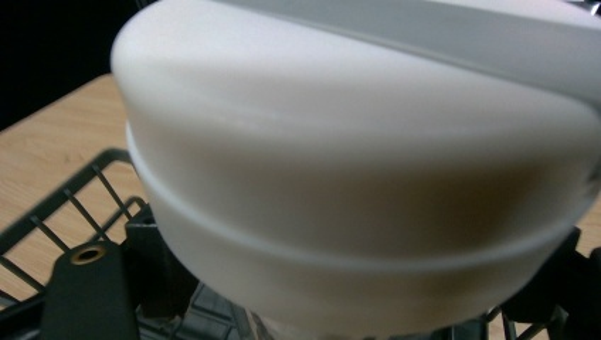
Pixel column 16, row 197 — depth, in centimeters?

31.2 centimeters

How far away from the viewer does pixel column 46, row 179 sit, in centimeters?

33.1 centimeters

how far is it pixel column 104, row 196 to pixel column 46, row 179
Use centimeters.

8.7 centimeters

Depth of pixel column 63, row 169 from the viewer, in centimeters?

34.2 centimeters

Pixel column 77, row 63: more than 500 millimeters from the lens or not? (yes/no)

yes

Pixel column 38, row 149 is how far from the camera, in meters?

0.373 meters

